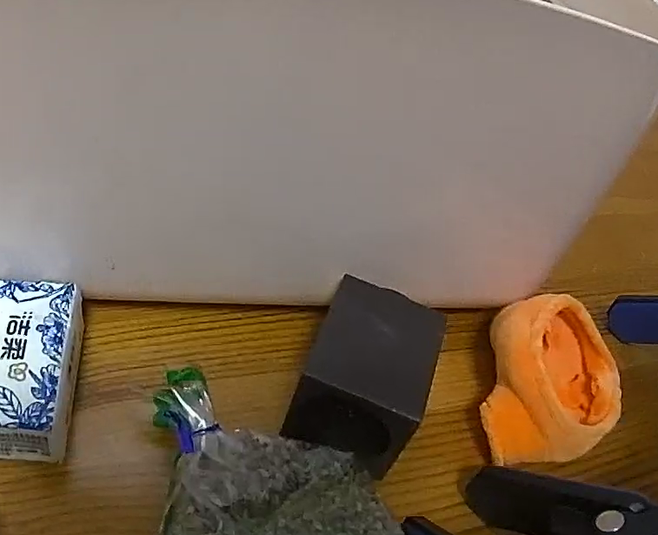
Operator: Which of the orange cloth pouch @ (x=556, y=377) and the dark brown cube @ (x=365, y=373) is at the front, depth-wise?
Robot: the dark brown cube
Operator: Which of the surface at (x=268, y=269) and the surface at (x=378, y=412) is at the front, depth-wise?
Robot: the surface at (x=378, y=412)
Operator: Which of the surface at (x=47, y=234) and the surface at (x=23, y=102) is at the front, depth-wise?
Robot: the surface at (x=23, y=102)
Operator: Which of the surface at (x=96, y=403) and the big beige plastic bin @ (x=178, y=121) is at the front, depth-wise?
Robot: the big beige plastic bin @ (x=178, y=121)
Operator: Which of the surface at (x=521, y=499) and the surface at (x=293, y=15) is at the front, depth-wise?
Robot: the surface at (x=293, y=15)
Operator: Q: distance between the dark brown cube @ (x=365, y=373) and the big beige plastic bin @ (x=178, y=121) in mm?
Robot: 72 mm
